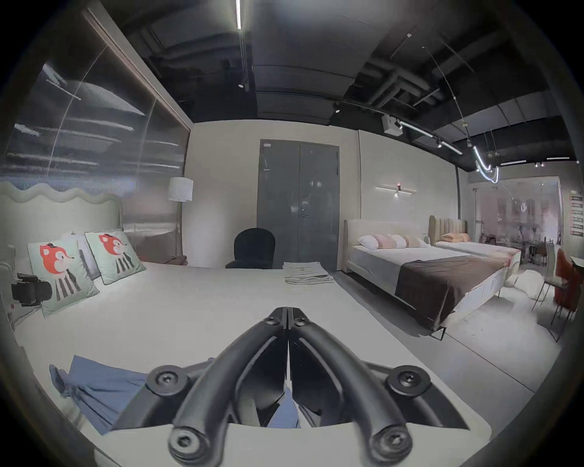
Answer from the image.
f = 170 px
1. For my depth test, please say which of pixel (313, 319) and pixel (347, 173) is the farther object.
a) pixel (347, 173)
b) pixel (313, 319)
a)
2. Tell which is farther away: pixel (414, 124) or pixel (394, 365).
a) pixel (394, 365)
b) pixel (414, 124)
b)
3. depth of pixel (427, 144)
a) 1.6 m
b) 3.0 m
b)
4. Give me the range from the camera to pixel (306, 251).
a) 4.7 m
b) 3.0 m
b)
5. 1.4 m — is pixel (243, 156) closer than that to the camera?
a) No
b) Yes
a)
6. Any idea how far pixel (306, 251) is from pixel (243, 156)?
a) 2.0 m
b) 1.1 m
a)
7. Let me check the distance from pixel (394, 365) to pixel (347, 173).
a) 0.4 m
b) 1.5 m
c) 0.7 m
d) 3.1 m
d)
